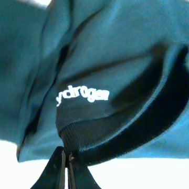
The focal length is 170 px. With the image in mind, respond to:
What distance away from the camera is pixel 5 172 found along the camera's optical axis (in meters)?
0.27

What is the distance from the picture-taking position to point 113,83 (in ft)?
0.68

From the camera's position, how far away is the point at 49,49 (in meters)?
0.19

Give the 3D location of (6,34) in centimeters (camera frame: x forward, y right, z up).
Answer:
(17.5, -9.6, 6.6)

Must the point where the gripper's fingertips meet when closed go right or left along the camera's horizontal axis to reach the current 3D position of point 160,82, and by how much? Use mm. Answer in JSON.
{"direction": "right", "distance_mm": 96}

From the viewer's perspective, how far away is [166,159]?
33.0 cm

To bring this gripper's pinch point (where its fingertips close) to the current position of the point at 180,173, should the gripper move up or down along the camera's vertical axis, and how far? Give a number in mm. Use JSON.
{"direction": "down", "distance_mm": 118}

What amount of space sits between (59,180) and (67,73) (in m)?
0.15

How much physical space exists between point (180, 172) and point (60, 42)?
0.34m

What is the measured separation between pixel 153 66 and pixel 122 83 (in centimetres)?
4.5

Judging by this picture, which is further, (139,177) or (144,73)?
(139,177)

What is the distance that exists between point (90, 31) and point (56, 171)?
0.516 ft

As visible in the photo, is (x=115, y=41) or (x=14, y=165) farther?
(x=14, y=165)

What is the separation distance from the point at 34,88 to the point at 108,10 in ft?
0.40

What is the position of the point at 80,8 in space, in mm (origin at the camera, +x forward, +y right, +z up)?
(180, -15, 92)

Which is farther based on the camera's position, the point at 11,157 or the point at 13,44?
the point at 11,157

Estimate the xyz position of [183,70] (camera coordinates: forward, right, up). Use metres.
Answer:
(0.232, 0.110, 0.031)

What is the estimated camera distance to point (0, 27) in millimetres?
171

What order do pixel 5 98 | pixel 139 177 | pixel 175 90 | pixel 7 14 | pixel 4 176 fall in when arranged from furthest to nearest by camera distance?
pixel 139 177 > pixel 4 176 > pixel 175 90 > pixel 5 98 > pixel 7 14

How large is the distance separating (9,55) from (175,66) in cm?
20.2

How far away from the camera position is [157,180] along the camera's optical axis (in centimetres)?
35.3

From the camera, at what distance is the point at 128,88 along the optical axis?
8.37 inches

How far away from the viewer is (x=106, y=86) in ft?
0.67

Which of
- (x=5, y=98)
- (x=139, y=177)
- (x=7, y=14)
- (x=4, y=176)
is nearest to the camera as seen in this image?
(x=7, y=14)

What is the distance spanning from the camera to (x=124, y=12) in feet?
0.63

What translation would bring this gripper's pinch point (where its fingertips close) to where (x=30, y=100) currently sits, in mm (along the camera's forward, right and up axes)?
(108, -63, 27)

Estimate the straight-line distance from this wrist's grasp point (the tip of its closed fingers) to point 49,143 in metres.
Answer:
0.14
